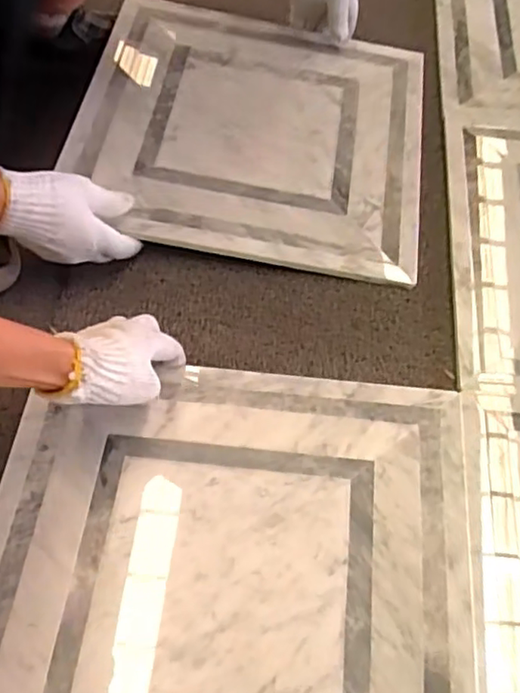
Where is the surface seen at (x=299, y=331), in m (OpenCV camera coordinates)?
(0.040, -0.011, 0.622)

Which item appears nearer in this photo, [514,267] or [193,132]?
[514,267]

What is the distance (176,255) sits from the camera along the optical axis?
670 millimetres

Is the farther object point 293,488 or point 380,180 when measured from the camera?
point 380,180

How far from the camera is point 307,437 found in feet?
1.766

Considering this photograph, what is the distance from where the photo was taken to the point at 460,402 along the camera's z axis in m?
0.561

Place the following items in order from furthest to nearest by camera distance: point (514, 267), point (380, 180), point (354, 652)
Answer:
point (380, 180) > point (514, 267) > point (354, 652)

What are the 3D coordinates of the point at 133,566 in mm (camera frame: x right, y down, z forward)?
(-103, 180, 469)

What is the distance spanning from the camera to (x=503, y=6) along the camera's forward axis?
37.74 inches

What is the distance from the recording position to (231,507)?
49.8cm

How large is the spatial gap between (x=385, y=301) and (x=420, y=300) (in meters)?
0.037

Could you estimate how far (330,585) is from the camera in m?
0.460

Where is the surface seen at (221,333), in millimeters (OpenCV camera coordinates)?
(-38, -9, 617)

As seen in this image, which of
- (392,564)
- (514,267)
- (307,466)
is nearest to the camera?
(392,564)

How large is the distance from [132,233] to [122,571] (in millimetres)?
351

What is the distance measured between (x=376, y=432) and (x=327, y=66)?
0.540m

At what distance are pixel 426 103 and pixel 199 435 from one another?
0.565 metres

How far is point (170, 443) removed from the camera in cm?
53.4

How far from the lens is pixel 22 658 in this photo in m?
0.424

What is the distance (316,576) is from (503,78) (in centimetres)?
71.9

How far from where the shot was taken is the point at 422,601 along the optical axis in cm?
45.2

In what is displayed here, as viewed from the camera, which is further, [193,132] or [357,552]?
[193,132]

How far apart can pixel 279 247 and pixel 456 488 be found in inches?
12.37
